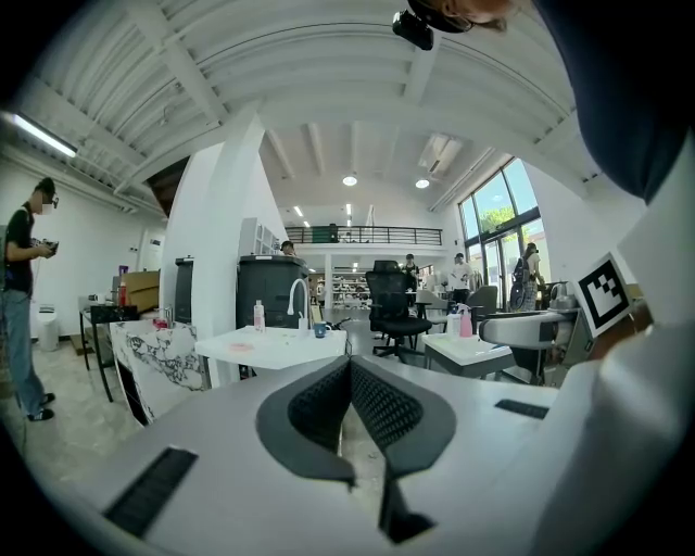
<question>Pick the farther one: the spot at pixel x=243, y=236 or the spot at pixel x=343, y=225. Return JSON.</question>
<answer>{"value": "spot at pixel x=343, y=225"}</answer>
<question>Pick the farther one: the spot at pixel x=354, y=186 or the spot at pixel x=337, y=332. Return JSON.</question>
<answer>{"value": "spot at pixel x=354, y=186"}</answer>
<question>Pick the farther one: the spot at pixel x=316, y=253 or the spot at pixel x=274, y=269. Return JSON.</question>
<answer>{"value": "spot at pixel x=316, y=253"}</answer>
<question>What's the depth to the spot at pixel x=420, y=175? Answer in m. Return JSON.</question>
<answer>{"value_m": 5.52}</answer>
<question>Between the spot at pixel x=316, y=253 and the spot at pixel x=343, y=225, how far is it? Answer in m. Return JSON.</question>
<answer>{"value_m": 1.65}</answer>
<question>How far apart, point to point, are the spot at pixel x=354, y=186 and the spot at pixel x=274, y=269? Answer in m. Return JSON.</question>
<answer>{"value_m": 6.23}</answer>
